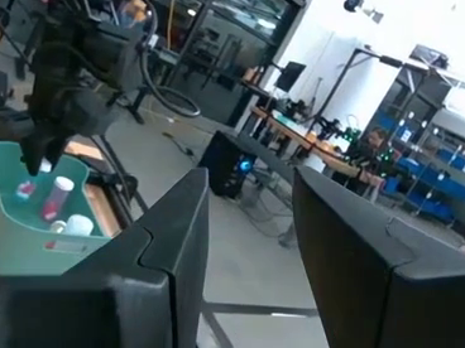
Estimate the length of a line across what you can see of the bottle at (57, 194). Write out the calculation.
True size: about 6.5 cm
Edge pixels: (45, 220), (66, 178)
Size in the image = sqrt((66 - 45)^2 + (220 - 178)^2) = 47 px
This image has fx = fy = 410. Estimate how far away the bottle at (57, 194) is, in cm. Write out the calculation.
Distance from the camera = focal length * true size / size in the image = 410 * 6.5 / 47 = 56.7 cm
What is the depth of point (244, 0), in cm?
527.5
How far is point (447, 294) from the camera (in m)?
0.049
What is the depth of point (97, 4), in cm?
49.3
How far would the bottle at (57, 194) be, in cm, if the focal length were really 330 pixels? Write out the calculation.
Distance from the camera = focal length * true size / size in the image = 330 * 6.5 / 47 = 45.6 cm
